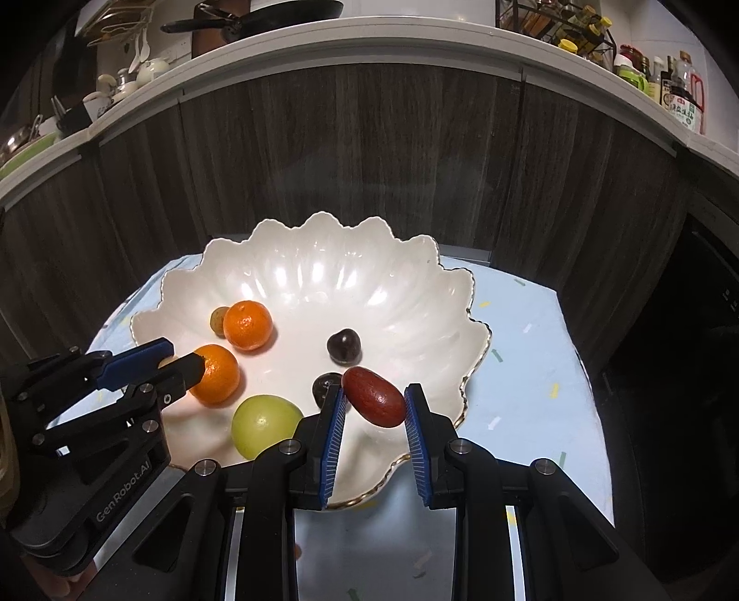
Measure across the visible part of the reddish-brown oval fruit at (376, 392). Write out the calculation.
True span ≈ 1.7 cm
Opposite edges: (361, 415), (385, 380)
Span in pixels = √((385 − 361)² + (415 − 380)²) = 42 px
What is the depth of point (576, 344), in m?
0.59
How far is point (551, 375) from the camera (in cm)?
21.3
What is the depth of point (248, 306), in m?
0.23
